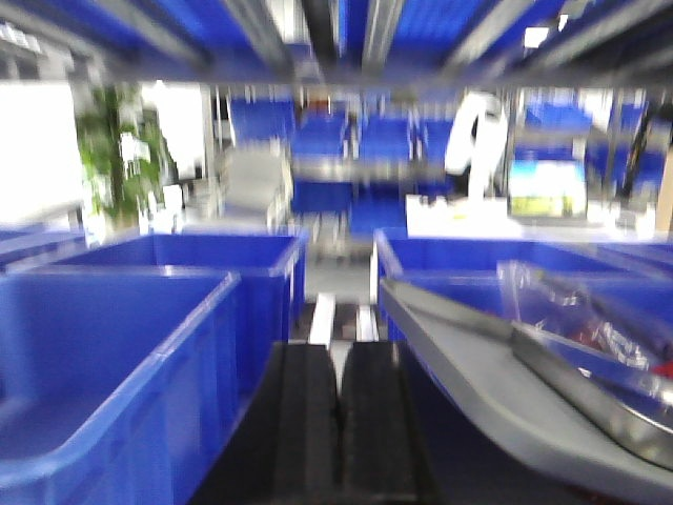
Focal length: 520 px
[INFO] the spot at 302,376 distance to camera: 11cm
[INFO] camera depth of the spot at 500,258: 100cm
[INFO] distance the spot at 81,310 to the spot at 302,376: 63cm
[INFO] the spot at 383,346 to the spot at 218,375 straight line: 48cm
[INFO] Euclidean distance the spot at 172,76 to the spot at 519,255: 74cm
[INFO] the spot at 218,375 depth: 56cm
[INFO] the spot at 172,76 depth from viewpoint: 100cm
